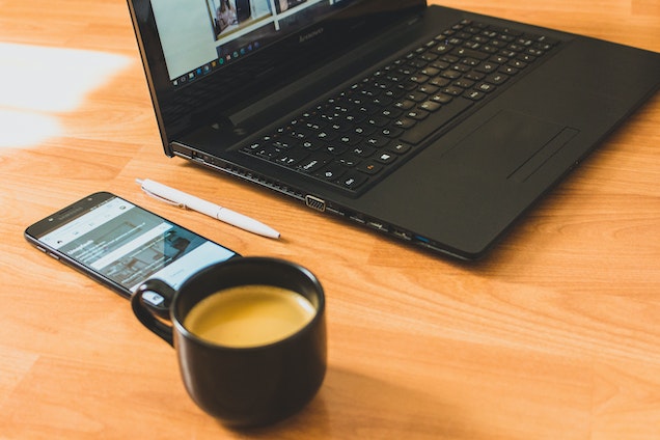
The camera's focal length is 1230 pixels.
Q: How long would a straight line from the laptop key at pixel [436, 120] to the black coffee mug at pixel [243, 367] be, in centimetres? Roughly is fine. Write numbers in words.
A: Thirty-two centimetres
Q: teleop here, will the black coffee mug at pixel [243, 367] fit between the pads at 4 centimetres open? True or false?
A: False
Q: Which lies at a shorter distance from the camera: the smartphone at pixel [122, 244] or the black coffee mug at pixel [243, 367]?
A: The black coffee mug
